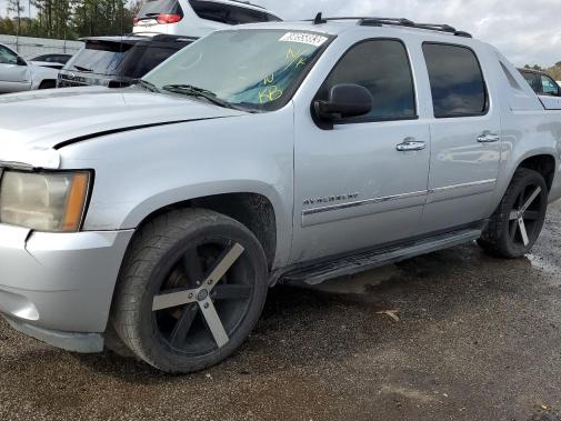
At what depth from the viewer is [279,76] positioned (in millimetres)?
3303

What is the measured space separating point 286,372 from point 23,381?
1.28 metres

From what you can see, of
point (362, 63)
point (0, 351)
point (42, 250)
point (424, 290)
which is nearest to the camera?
point (42, 250)

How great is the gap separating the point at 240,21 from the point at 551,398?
10.0m

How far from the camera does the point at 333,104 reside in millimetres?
3056

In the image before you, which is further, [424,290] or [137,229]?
[424,290]

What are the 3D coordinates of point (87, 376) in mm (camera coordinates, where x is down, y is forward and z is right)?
(811, 2814, -948)

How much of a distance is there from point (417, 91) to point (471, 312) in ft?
5.09

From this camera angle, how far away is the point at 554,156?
511cm

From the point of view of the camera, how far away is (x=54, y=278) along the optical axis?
2331 millimetres

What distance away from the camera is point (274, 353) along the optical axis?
317 cm

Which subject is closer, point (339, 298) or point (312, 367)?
point (312, 367)

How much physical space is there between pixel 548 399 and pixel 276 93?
2.14 meters

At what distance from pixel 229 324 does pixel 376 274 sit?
188 centimetres

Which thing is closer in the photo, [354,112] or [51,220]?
[51,220]

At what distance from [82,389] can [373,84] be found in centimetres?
239

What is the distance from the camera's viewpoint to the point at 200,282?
9.22ft

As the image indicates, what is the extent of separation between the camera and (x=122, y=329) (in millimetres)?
2603

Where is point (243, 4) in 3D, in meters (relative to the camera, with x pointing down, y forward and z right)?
(-4.05, 11.39, -0.72)

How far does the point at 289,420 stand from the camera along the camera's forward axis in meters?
2.61

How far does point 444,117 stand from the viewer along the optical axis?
3.96 m

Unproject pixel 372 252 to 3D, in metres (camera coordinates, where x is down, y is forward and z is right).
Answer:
(0.28, 3.78, 0.60)

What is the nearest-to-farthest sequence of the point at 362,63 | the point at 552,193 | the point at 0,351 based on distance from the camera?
the point at 0,351 < the point at 362,63 < the point at 552,193
